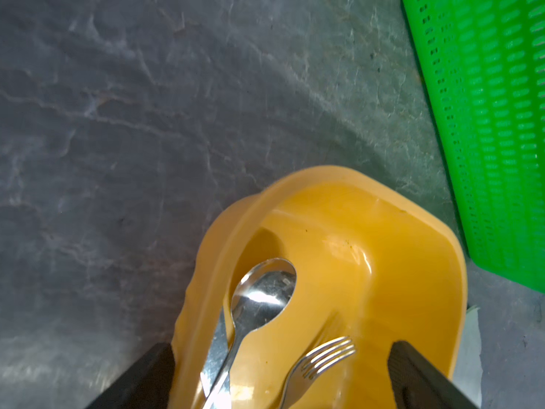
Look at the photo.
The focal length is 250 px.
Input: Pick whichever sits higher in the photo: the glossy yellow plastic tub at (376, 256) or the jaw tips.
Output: In the photo, the glossy yellow plastic tub at (376, 256) appears higher than the jaw tips.
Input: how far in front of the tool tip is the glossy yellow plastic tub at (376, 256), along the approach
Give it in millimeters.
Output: Still 91 mm.
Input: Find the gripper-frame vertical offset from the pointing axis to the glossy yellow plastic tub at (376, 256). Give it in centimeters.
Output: It's 2.1 cm down.
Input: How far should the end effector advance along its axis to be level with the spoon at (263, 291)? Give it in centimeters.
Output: 4.7 cm ahead.
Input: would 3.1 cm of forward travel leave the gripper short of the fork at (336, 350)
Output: yes
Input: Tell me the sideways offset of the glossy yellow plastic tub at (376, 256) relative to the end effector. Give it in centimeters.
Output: Best guess: 7.7 cm to the right.
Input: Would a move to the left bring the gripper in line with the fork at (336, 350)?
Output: no
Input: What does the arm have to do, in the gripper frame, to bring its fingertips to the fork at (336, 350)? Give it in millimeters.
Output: You'd move 47 mm to the right, 78 mm down and 61 mm forward.
